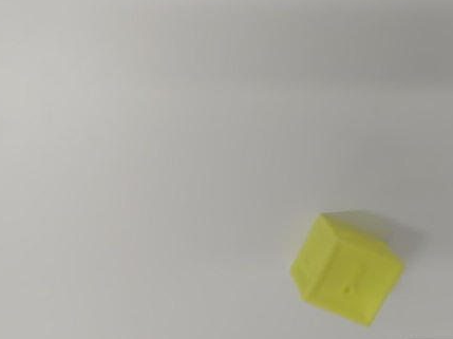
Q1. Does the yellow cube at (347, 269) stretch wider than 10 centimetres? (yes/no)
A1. no

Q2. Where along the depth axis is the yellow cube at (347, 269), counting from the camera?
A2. Close to 37.9 centimetres.

